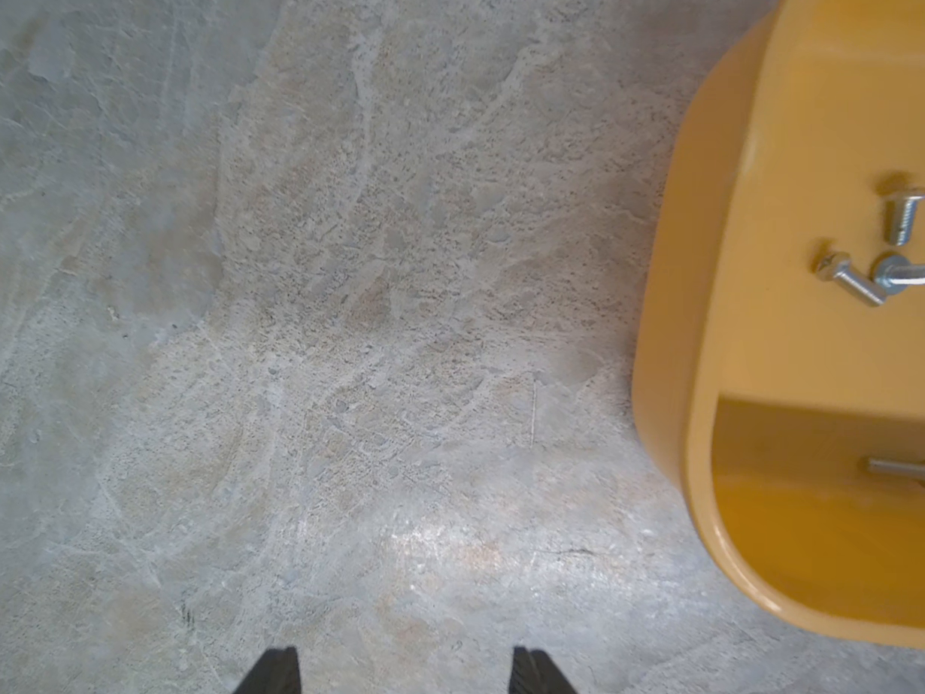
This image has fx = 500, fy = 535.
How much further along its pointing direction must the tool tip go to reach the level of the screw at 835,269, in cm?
9.5
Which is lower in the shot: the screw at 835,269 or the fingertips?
the fingertips
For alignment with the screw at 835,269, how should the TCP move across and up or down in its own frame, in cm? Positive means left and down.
-13.5, -4.5
